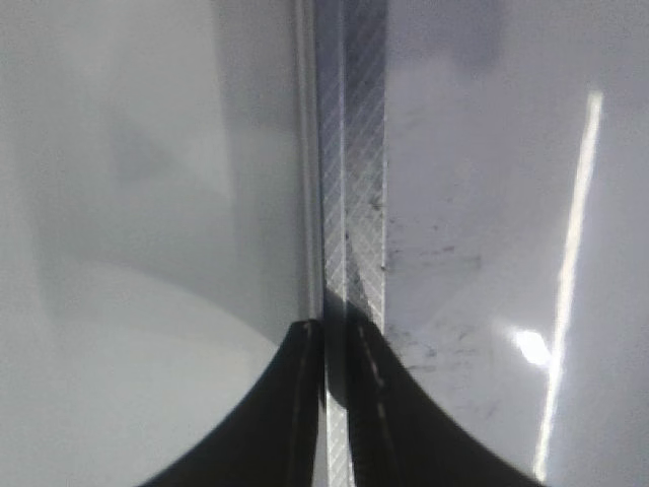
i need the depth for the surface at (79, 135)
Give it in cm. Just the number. 9.2
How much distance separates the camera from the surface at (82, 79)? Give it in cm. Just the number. 8.9
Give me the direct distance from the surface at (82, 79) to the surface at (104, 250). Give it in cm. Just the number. 3.3
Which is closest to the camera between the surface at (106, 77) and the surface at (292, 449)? surface at (292, 449)
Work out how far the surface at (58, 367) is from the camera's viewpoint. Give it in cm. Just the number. 10.5
